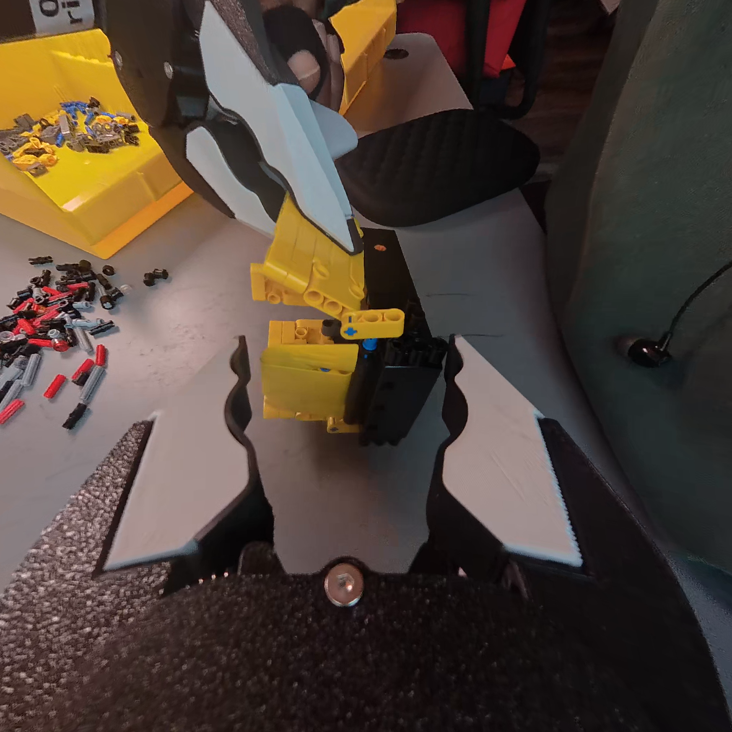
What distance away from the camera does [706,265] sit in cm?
14.1

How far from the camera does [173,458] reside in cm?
7.6

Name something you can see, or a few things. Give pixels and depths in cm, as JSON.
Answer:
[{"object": "single yellow-and-black model", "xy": [343, 359], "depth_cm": 13.8}, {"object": "tabletop", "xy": [149, 354], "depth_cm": 22.2}]

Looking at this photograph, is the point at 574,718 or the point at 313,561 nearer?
the point at 574,718

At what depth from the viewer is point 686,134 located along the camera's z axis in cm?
15.1

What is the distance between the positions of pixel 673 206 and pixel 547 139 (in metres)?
1.846

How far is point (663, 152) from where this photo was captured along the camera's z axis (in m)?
0.158

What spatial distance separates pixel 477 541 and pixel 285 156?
0.146 m

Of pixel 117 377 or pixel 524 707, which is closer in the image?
pixel 524 707

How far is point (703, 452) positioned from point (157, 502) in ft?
0.630

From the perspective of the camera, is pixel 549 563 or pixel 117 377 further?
pixel 117 377

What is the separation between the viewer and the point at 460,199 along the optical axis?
290 mm

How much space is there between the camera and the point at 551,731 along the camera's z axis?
0.040 metres

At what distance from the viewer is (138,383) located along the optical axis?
210mm

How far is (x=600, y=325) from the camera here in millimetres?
184

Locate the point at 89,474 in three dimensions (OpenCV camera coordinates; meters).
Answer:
(-0.154, 0.060, 0.180)

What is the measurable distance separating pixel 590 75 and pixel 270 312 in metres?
2.610

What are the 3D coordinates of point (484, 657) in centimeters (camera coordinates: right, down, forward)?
(1.5, 3.9, 4.5)
